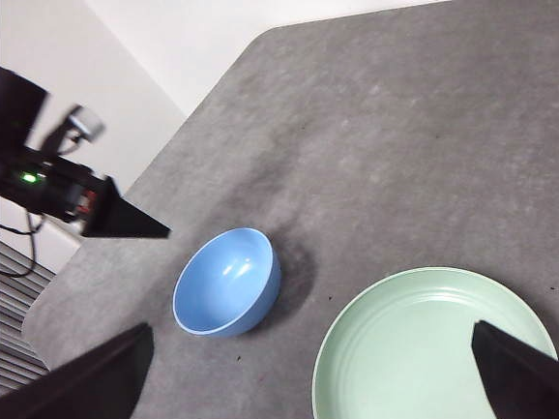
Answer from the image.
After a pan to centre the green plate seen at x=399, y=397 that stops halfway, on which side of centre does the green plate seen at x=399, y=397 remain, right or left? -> Right
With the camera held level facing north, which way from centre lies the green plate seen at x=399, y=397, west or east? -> East
